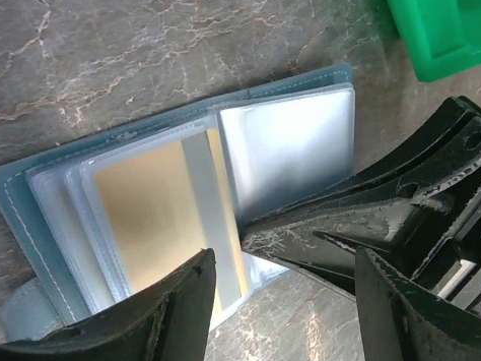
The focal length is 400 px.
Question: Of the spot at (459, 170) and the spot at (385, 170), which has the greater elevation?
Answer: The spot at (459, 170)

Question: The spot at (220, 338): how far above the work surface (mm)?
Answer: Around 0 mm

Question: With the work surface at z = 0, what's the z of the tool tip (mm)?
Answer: Around 53 mm

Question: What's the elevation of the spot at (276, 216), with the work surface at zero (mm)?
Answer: Around 18 mm

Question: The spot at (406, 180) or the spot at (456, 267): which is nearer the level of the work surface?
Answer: The spot at (406, 180)

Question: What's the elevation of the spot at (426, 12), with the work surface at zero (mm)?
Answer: Around 37 mm

